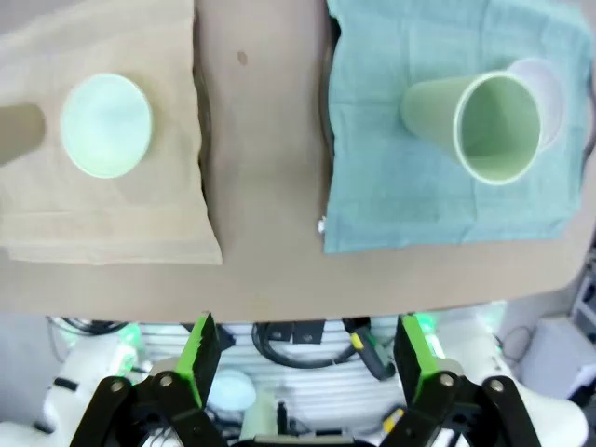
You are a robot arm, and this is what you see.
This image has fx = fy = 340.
Figure out whether the spot at pixel <254, 66> or the spot at pixel <311, 379> is nearer the camera. Format: JSON -> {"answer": "spot at pixel <254, 66>"}
please estimate depth for the spot at pixel <564, 221>
In inches, please. Format: JSON -> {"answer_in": 16.5}
Give me the depth of the spot at pixel <247, 126>. In inches, please. Format: JSON -> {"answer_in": 14.6}
What's the depth of the spot at pixel <64, 165> in this frame? In inches, please. Format: JSON -> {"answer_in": 14.4}
Which is more close to camera, the spot at pixel <570, 387> or the spot at pixel <453, 105>? Format: JSON -> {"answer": "spot at pixel <453, 105>"}
